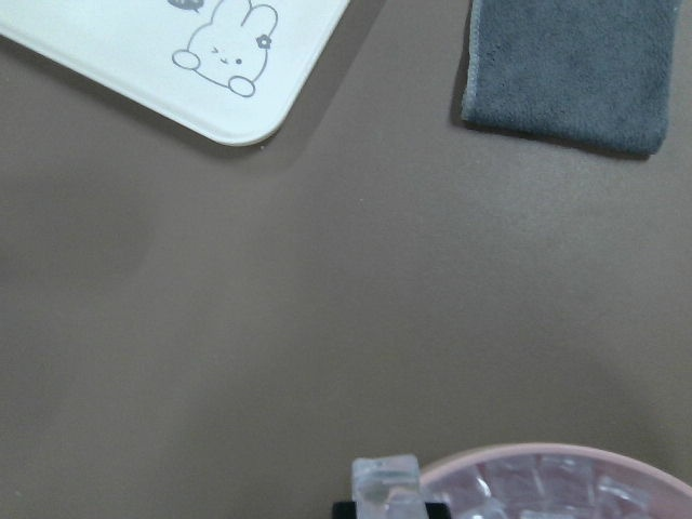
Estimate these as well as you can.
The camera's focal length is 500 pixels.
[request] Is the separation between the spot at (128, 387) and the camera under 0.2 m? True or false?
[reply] False.
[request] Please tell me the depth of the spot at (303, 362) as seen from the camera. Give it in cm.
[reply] The depth is 29.5 cm.
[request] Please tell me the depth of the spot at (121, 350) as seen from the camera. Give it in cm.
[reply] That's 29.9 cm.
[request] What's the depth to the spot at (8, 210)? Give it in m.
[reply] Looks like 0.314 m.
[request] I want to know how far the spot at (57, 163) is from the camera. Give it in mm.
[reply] Around 318 mm.
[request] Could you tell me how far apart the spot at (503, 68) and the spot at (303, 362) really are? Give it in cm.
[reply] Looks like 21.6 cm.
